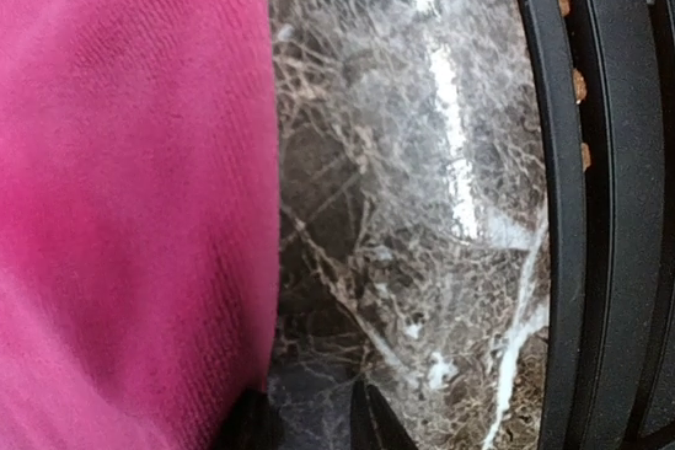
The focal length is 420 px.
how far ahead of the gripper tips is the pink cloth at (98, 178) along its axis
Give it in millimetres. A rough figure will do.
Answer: 15
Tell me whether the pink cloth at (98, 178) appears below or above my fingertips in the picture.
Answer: above
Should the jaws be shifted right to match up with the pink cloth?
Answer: no
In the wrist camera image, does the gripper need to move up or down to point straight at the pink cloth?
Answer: up
